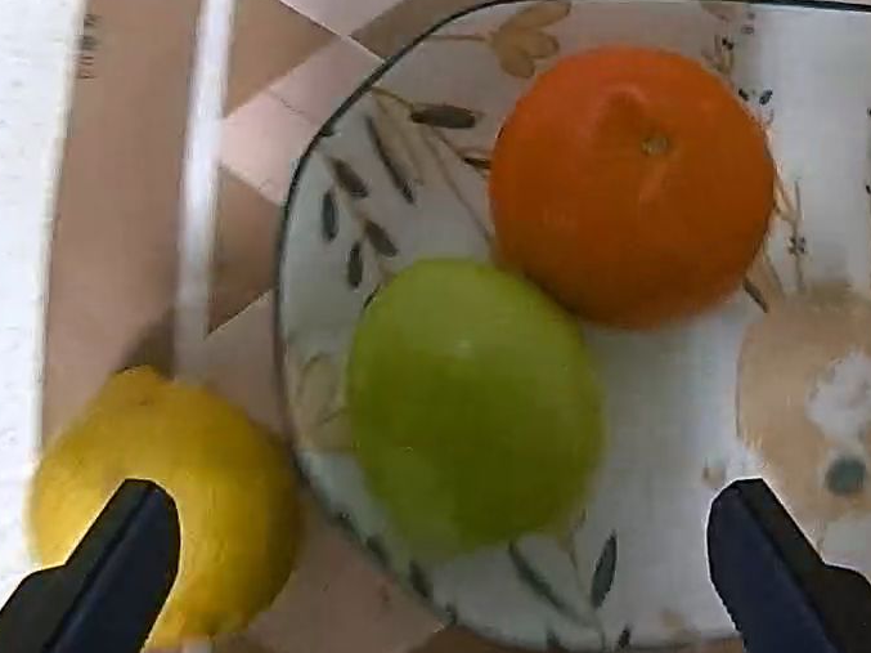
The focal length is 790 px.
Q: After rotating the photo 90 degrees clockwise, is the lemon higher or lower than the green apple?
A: higher
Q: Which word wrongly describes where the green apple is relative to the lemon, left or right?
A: left
